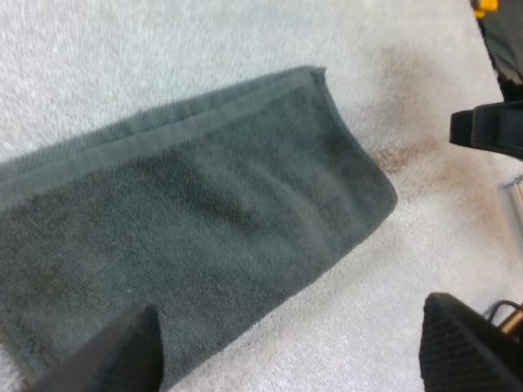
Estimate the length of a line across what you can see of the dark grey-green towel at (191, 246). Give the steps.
Actual size: about 15.5 cm
Opposite edges: (142, 113), (227, 343)
Apparent size = sqrt((227 - 142)^2 + (343 - 113)^2) = 245 px
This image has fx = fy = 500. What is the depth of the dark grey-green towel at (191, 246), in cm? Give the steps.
Depth = focal length * actual size / apparent size = 500 * 15.5 / 245 = 31.6 cm
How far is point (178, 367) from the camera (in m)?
0.294
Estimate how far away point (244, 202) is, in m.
0.346
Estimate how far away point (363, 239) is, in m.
0.419
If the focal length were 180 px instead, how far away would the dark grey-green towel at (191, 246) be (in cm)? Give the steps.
Depth = focal length * actual size / apparent size = 180 * 15.5 / 245 = 11.4 cm
